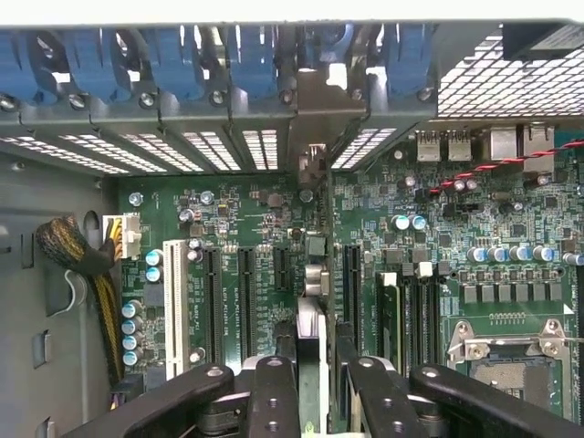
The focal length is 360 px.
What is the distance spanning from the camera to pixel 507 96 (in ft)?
0.50

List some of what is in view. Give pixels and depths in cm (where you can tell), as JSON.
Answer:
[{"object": "motherboard", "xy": [228, 219], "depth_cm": 21.3}, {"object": "gpu", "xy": [311, 315]}]

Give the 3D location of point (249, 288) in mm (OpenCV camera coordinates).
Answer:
(-24, 38, 210)

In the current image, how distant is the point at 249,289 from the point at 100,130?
125 mm

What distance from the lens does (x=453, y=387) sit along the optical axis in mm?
94

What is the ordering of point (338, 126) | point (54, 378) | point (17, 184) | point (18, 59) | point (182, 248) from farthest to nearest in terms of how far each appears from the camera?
point (182, 248)
point (54, 378)
point (17, 184)
point (338, 126)
point (18, 59)

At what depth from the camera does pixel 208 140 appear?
0.13 metres

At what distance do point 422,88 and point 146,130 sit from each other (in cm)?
8.5

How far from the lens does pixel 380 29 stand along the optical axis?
0.307 feet

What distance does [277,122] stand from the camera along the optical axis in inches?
4.38

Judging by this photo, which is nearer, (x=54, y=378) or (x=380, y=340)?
(x=54, y=378)

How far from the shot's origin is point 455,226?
0.22 metres

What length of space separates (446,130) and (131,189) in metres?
0.18

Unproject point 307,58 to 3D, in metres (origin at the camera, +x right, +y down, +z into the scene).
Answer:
(0.005, -0.047, 0.102)

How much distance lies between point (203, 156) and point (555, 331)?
9.01 inches

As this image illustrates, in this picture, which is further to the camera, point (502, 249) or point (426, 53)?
point (502, 249)

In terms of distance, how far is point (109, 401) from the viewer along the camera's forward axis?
0.21m

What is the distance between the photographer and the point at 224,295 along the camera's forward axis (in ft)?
0.69
